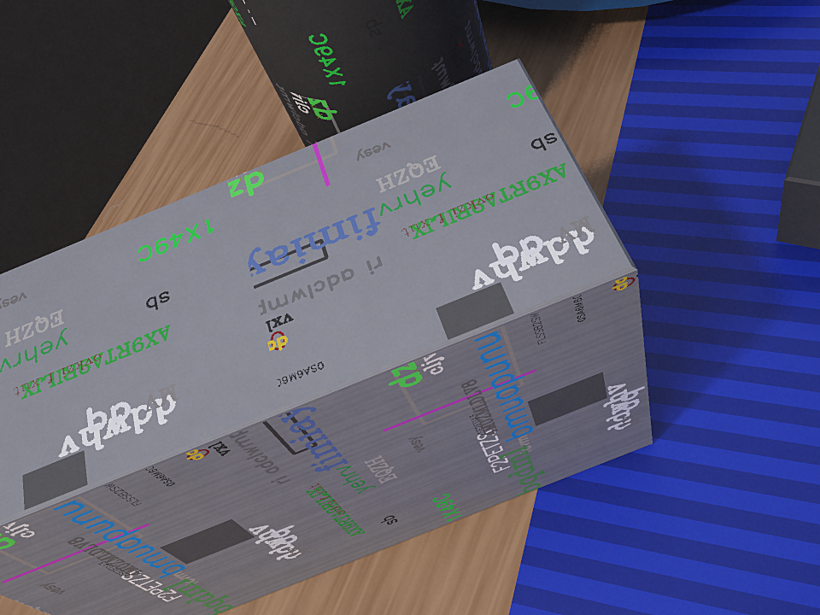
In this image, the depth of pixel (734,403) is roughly 0.256 m.
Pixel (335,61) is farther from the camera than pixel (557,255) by 0.073 m.
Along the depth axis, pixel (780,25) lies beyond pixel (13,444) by 0.122 m.
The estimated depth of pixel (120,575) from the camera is 0.224 m.
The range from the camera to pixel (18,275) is 0.223 m.
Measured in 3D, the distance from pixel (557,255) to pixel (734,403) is 0.098 m.
